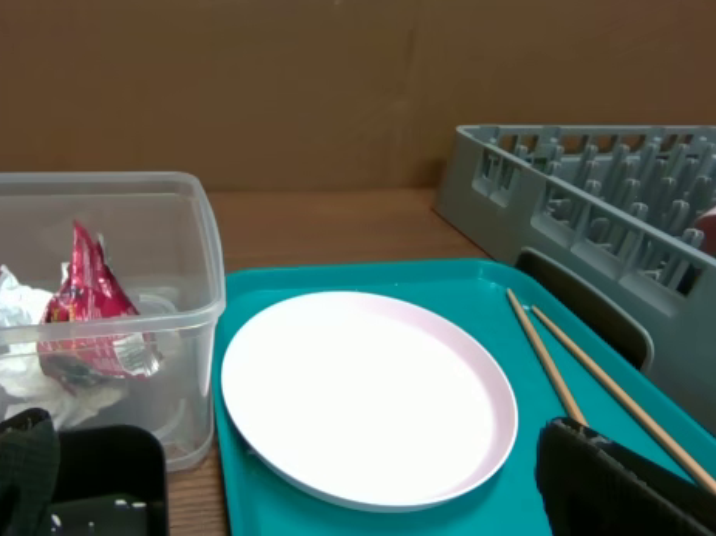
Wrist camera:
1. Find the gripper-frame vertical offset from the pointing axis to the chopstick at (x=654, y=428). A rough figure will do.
17 cm down
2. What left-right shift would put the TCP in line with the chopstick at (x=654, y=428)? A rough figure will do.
23 cm to the right
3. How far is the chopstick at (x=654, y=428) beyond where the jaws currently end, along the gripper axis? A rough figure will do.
roughly 17 cm
